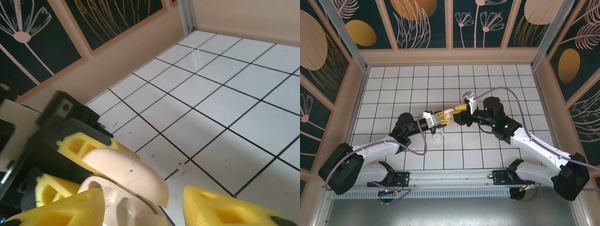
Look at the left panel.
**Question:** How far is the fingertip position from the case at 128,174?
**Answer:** 0.5 inches

